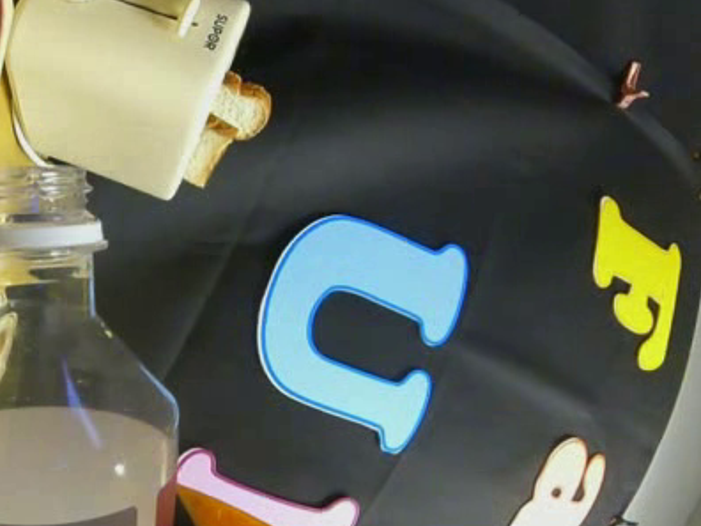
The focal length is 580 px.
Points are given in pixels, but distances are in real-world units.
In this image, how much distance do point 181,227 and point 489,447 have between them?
2.029 ft

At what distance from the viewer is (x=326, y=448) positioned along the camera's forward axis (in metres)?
0.75

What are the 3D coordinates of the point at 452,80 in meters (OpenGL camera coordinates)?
(0.212, 0.353, -1.000)

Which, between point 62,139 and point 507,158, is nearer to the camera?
point 62,139

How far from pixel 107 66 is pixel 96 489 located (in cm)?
34.3

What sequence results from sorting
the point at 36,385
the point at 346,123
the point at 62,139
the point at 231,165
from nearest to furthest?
the point at 36,385, the point at 62,139, the point at 231,165, the point at 346,123

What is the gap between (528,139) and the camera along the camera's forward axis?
1052mm

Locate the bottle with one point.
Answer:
[39,475]

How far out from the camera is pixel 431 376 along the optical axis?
0.84m

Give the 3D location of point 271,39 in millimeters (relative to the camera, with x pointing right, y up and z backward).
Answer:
(-96, 397, -858)

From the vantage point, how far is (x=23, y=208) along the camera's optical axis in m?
0.09

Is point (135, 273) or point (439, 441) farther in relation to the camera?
point (439, 441)

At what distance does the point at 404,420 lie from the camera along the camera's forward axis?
2.665 ft

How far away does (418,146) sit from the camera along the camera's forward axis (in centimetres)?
92.3

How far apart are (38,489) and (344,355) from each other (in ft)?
2.33

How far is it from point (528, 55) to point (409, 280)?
25.41 inches

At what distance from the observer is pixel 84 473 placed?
8.8 cm

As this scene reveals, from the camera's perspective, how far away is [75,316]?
0.10 m
